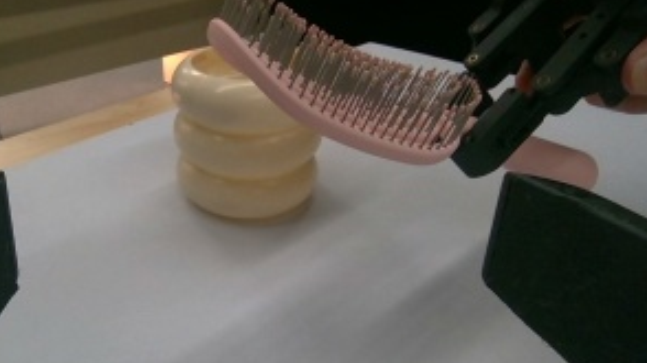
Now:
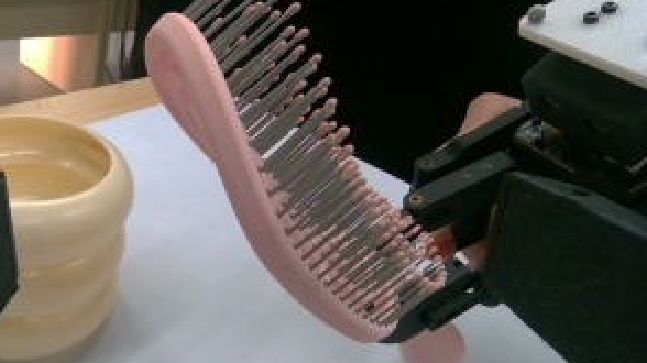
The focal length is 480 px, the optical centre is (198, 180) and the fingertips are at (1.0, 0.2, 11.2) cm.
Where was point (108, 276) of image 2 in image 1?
[308, 156]
